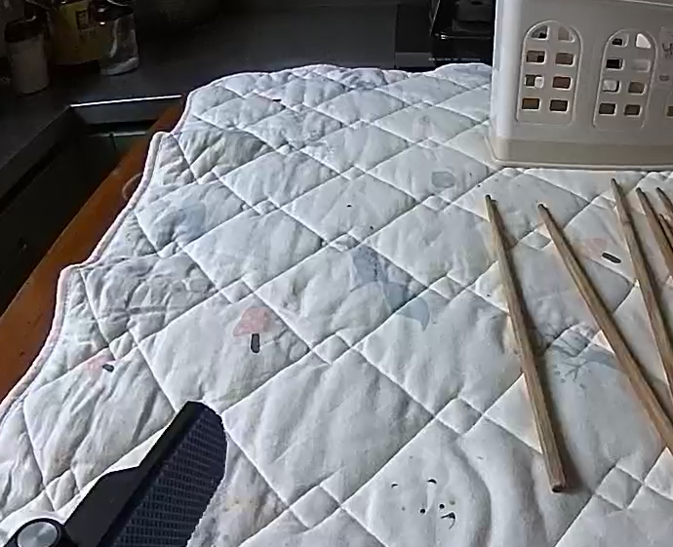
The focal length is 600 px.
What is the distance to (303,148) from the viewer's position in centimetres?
50.8

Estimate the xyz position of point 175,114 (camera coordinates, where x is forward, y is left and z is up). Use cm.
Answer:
(62.4, 18.1, 16.7)

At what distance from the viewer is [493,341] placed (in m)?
0.30

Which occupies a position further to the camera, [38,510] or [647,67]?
[647,67]

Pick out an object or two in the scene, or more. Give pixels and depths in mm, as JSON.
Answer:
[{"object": "white quilted cloth", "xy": [315, 291], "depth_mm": 348}]

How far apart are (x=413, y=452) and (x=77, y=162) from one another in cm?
68.6

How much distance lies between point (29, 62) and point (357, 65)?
1.625 ft

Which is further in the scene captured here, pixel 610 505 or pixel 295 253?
pixel 295 253

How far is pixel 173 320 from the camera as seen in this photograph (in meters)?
0.34

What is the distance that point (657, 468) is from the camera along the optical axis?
0.728 ft

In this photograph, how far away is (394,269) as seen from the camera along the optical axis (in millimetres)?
355

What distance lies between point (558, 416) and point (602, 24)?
11.41 inches

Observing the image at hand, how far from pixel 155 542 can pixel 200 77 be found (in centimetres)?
76.0

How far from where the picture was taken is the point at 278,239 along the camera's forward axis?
393 mm

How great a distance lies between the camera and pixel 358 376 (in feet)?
0.95

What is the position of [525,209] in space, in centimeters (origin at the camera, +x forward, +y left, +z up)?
(39.8, -12.9, 4.4)

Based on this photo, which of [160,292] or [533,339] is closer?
[533,339]

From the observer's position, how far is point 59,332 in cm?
33.6
